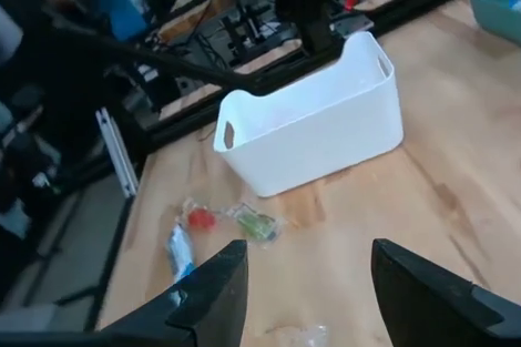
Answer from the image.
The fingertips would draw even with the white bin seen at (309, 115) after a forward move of 0.243 metres.
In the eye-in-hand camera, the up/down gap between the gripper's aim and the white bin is 0.008 metres up.
